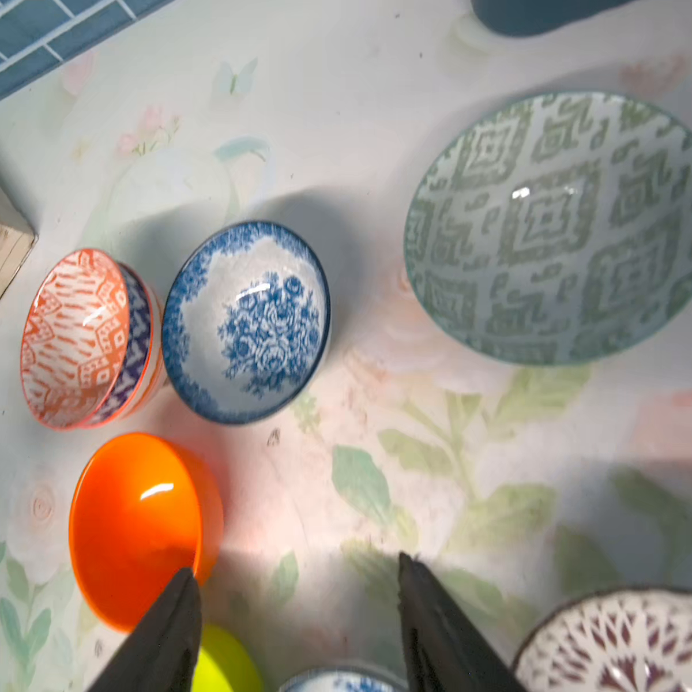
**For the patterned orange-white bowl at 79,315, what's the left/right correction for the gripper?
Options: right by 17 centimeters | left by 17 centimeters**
left by 17 centimeters

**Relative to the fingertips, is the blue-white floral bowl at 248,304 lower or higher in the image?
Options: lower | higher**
higher

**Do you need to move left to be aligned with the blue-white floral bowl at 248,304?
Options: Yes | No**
Yes

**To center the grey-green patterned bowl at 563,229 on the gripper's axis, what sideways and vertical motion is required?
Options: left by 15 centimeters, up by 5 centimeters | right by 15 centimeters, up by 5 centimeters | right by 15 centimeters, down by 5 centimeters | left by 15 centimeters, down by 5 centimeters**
right by 15 centimeters, up by 5 centimeters

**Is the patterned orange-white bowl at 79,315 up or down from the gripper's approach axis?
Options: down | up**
down

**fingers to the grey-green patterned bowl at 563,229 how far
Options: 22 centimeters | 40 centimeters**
22 centimeters

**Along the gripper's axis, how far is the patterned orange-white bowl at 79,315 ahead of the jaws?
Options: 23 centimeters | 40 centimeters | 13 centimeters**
23 centimeters

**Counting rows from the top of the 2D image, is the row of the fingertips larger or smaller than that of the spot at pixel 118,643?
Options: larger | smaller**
smaller

